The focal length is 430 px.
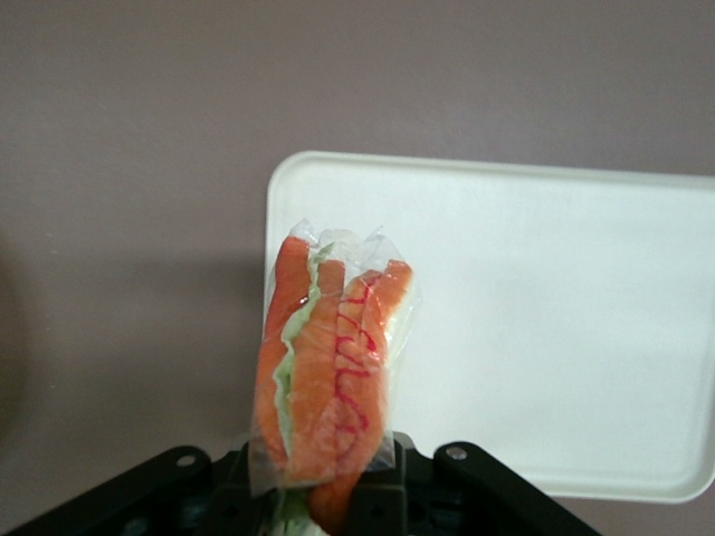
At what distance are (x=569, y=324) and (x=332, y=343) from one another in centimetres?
29.1

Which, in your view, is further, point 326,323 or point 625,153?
point 625,153

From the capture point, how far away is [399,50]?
0.32 metres

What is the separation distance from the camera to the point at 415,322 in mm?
350

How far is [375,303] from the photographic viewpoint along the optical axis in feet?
0.45

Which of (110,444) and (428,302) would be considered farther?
(110,444)

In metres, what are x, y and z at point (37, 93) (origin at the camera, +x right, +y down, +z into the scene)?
(-0.246, -0.138, 0.329)

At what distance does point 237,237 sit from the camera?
13.53 inches

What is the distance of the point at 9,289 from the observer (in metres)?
0.35

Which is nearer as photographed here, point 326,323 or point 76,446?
point 326,323

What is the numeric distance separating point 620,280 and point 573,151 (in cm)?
11.0

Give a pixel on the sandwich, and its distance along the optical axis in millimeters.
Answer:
(330, 374), 111 millimeters

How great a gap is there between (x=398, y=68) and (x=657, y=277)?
0.26 metres

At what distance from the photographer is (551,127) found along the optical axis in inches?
12.96

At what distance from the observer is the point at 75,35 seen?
1.059ft

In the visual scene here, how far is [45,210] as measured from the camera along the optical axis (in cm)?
34.2

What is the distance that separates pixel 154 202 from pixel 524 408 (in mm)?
344

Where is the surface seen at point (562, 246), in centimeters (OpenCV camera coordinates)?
(15.9, -2.2, 34.0)
